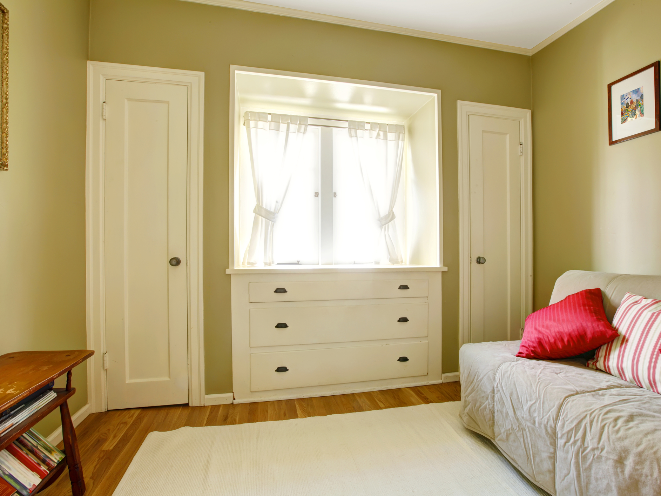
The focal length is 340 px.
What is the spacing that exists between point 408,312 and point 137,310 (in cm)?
182

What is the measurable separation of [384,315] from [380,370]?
1.32 feet

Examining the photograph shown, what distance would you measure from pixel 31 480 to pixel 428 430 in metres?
1.73

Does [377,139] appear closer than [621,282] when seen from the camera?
No

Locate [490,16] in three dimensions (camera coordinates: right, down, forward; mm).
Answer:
(1112, -1605, 2303)

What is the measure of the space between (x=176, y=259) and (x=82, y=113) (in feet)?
3.33

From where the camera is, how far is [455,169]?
2.57 metres

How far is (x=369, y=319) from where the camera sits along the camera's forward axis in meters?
2.43

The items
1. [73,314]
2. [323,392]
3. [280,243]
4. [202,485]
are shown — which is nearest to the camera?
[202,485]

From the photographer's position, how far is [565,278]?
2.01 meters

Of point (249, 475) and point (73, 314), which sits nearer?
point (249, 475)

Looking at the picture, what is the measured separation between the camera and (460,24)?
240 centimetres

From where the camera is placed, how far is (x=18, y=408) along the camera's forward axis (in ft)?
3.82

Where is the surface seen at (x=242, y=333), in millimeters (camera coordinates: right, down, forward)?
(-582, 569, 2272)

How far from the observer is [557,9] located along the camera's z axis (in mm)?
2225

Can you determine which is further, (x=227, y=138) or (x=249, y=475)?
(x=227, y=138)

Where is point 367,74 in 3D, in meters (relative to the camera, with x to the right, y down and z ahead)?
(0.27, -1.27, 2.45)

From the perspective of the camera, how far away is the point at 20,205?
155 cm

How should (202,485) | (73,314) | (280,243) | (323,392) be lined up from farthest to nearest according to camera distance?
(280,243) → (323,392) → (73,314) → (202,485)

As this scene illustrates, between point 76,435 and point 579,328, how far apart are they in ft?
8.69

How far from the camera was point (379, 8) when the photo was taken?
7.42 ft

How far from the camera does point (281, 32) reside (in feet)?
7.66

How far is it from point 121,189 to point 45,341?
93cm
